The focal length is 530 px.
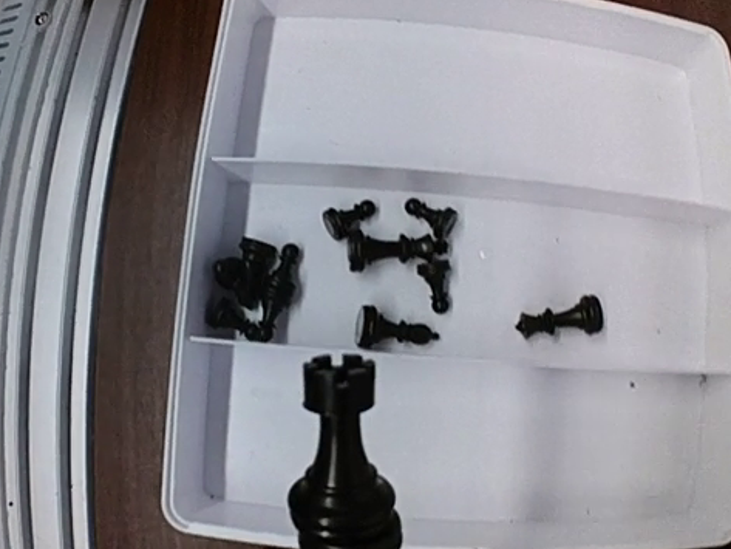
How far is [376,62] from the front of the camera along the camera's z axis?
0.264m

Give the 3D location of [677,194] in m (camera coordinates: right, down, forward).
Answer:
(0.172, -0.046, 0.252)

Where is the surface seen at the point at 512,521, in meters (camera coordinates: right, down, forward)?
(0.072, 0.117, 0.226)

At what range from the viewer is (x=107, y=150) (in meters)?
0.261

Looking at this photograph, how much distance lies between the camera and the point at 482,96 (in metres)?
0.260

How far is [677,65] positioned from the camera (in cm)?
26.1

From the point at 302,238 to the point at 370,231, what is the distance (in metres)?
0.032

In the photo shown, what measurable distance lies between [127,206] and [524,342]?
21.3 centimetres

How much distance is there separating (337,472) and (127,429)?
20.7 cm

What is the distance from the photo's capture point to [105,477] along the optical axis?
23.5cm

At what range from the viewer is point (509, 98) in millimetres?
260

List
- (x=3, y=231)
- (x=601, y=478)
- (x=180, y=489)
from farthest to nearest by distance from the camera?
(x=3, y=231) → (x=601, y=478) → (x=180, y=489)

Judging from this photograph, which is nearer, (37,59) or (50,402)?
(50,402)

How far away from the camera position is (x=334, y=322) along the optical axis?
243mm

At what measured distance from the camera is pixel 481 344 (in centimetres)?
24.1

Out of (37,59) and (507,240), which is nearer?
(507,240)

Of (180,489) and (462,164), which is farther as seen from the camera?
(462,164)

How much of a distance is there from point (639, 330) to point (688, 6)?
22.4 cm

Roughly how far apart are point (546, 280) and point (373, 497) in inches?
7.59

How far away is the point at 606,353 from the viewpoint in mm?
240

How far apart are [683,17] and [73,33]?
15.44 inches

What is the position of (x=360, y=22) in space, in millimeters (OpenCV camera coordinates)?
(-2, -139, 268)

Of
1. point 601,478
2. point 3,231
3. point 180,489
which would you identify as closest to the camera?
point 180,489
